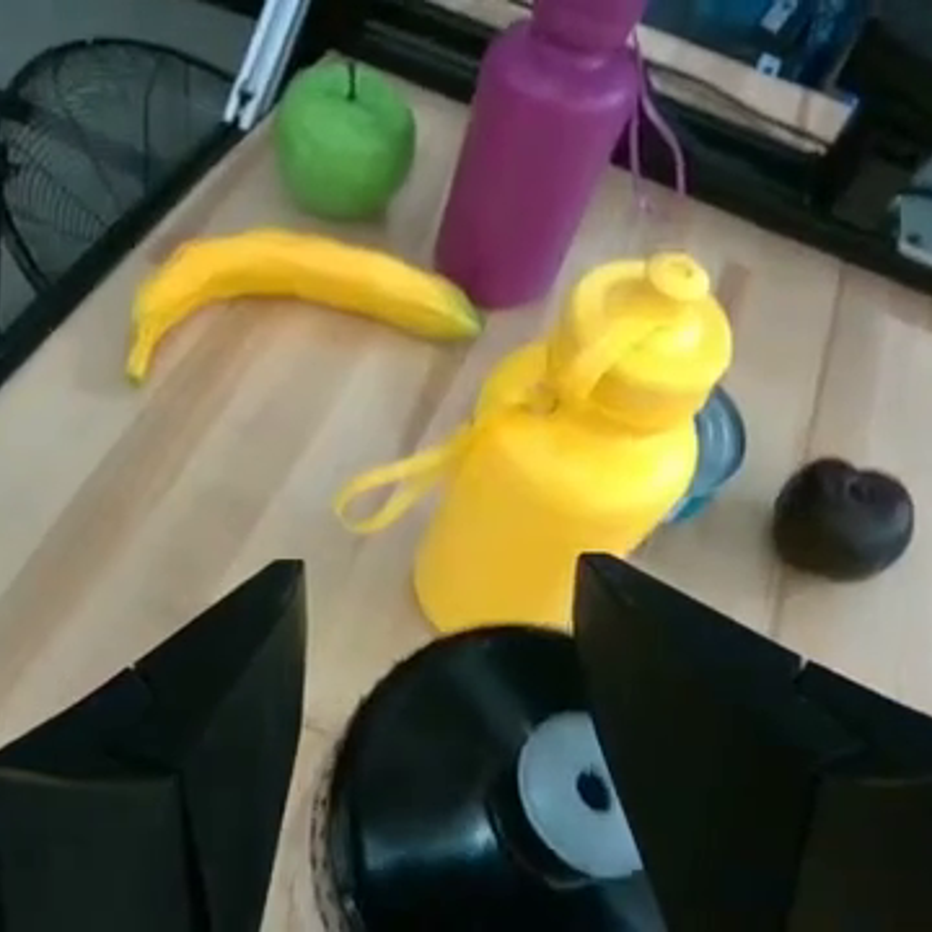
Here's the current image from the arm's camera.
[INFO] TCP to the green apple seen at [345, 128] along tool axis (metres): 0.380
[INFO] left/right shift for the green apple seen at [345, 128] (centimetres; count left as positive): 2.9
